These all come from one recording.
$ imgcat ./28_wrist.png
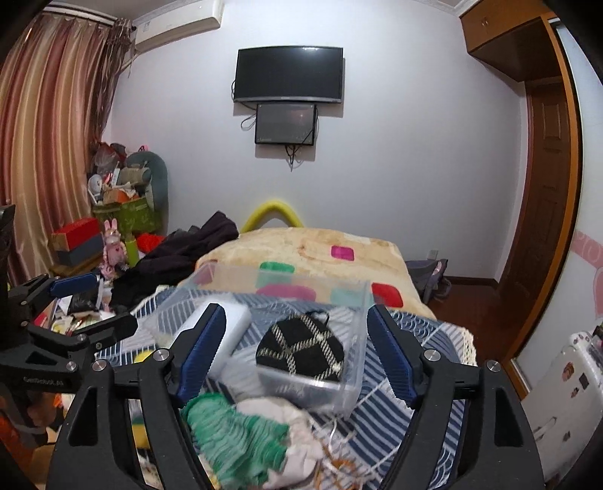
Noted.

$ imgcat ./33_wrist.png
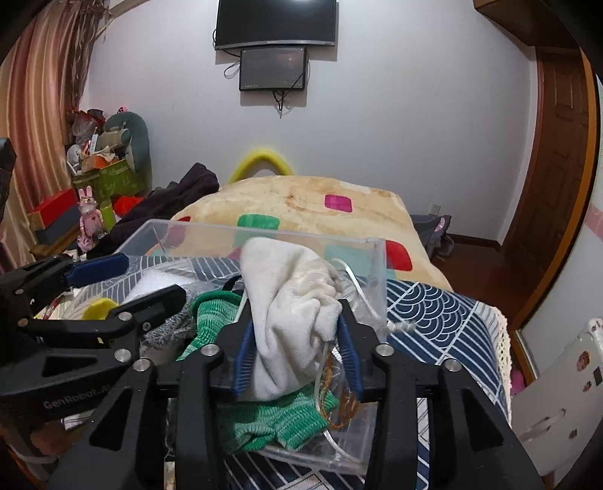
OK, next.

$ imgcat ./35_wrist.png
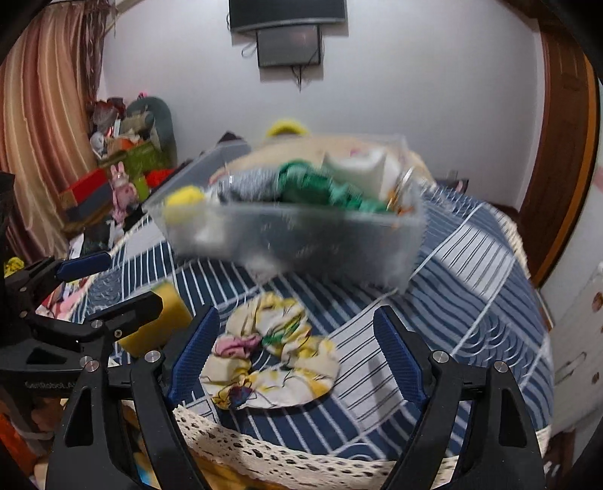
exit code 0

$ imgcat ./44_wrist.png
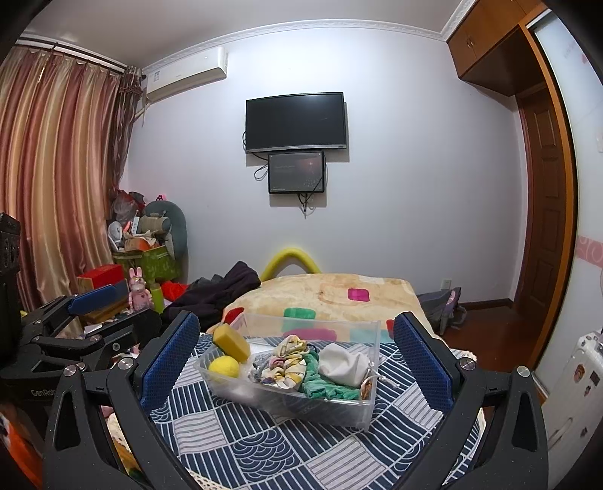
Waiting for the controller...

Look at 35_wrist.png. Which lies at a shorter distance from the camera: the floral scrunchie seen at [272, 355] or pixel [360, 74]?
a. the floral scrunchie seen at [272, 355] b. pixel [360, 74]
a
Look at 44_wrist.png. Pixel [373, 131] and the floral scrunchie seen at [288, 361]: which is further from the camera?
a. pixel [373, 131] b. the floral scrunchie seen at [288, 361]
a
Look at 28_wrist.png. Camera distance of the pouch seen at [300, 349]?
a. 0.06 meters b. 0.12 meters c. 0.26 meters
c
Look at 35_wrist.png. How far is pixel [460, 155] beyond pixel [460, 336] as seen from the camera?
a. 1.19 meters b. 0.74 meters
a
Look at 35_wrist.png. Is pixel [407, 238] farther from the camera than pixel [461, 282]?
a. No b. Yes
a
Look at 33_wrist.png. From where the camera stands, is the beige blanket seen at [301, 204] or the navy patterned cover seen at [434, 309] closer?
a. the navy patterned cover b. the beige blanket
a
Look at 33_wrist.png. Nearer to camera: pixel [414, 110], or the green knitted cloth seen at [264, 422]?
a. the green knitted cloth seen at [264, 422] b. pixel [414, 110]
a
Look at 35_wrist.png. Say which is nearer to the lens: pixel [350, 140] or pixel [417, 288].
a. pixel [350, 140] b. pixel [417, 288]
b
